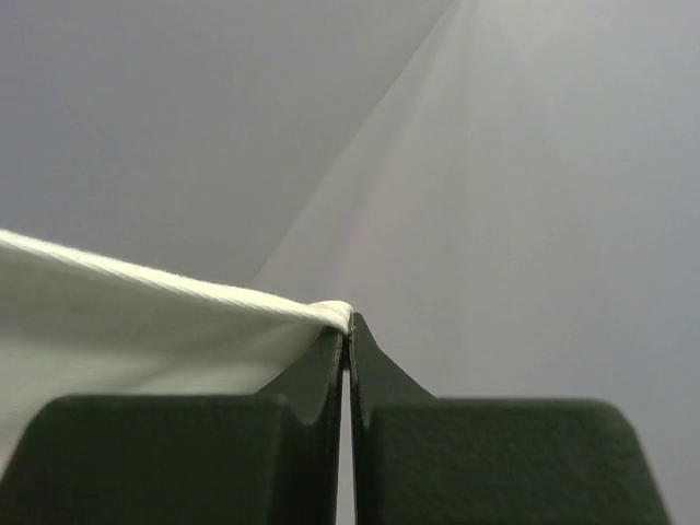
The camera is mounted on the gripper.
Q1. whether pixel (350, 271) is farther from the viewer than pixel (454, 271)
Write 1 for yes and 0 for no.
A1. 1

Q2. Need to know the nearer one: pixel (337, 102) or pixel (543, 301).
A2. pixel (543, 301)

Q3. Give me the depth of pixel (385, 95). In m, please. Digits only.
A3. 0.637

